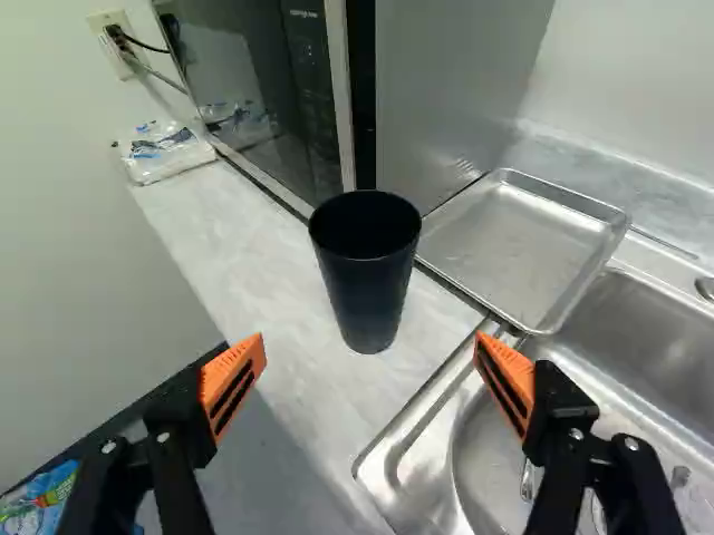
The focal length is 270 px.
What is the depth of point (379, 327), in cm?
26.9
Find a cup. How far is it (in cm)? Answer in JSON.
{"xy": [367, 280], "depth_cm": 20.2}
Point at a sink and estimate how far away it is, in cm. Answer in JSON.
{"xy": [657, 334], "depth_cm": 39.6}
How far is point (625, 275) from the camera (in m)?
0.391
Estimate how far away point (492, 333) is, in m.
0.331
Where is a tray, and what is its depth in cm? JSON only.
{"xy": [519, 244], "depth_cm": 43.2}
